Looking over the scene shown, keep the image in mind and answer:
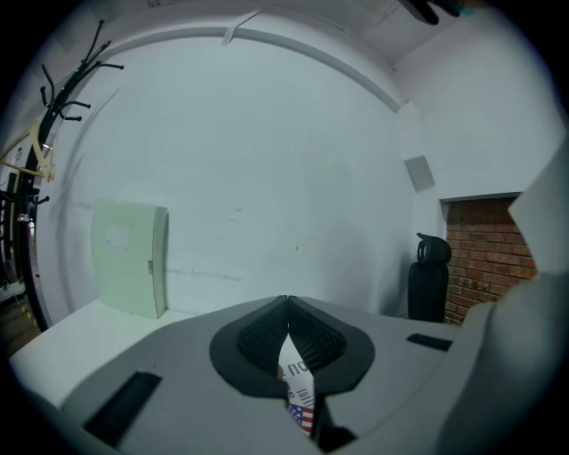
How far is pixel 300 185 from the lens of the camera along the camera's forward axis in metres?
0.448

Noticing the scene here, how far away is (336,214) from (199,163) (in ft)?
1.642

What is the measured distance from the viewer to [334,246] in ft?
1.612

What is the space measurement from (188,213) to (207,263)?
0.156 metres

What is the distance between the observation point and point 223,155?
36.7 cm

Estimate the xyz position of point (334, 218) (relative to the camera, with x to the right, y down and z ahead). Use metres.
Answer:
(0.180, -0.038, 0.491)

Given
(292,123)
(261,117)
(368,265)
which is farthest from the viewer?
(368,265)

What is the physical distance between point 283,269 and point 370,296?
0.496 metres

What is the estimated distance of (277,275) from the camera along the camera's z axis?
1.379 feet

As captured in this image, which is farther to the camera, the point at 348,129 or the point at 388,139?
the point at 388,139

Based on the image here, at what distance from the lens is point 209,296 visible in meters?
0.352

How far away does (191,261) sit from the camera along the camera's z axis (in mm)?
339

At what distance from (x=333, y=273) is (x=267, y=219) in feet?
1.063

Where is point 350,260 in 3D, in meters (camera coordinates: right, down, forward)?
(0.263, 0.135, 0.519)

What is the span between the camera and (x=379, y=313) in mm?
606

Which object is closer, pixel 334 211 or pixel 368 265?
pixel 334 211

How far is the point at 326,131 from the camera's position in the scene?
48.9 centimetres

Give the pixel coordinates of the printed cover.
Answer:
(297, 391)
